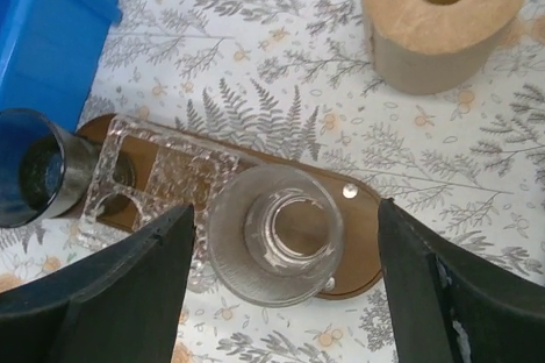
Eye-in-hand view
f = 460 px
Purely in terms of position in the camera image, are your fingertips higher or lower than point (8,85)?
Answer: In the camera image, the fingertips appear lower than point (8,85).
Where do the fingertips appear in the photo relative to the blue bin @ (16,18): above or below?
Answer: In the photo, the fingertips are below the blue bin @ (16,18).
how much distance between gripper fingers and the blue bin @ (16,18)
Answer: Around 0.317 metres to the blue bin.
